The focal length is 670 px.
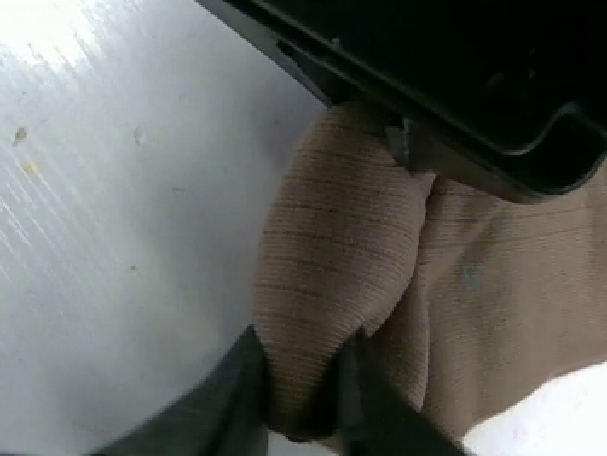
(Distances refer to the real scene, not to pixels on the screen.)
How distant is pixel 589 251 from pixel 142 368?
0.389 feet

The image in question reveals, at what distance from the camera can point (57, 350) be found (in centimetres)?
13.6

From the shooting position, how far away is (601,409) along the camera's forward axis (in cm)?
17.7

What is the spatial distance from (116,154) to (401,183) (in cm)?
6.0

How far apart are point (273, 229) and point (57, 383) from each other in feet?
0.18

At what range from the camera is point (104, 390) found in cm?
13.8

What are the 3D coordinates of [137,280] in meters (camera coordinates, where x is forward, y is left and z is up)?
(0.142, 0.035, -0.011)

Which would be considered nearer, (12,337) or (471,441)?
(12,337)

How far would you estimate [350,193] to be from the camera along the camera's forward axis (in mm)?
125

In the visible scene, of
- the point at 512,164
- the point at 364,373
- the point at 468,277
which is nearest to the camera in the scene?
the point at 512,164

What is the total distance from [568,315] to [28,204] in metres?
0.13

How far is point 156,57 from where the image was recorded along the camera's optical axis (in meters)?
0.15

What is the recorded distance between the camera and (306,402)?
4.99 inches

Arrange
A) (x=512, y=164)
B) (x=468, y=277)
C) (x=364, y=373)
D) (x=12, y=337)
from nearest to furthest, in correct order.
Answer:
(x=512, y=164), (x=364, y=373), (x=12, y=337), (x=468, y=277)

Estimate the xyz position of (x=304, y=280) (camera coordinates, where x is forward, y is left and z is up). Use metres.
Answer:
(0.126, 0.000, -0.010)

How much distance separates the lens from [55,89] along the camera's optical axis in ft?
0.46

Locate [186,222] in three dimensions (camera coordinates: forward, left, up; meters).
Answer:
(0.146, 0.025, 0.001)

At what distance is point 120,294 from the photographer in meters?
0.14

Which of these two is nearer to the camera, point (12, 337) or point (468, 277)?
point (12, 337)

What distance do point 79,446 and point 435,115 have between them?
10.5cm

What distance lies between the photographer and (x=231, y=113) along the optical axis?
151mm

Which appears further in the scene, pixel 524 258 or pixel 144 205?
pixel 524 258

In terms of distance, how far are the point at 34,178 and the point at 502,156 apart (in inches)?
3.94
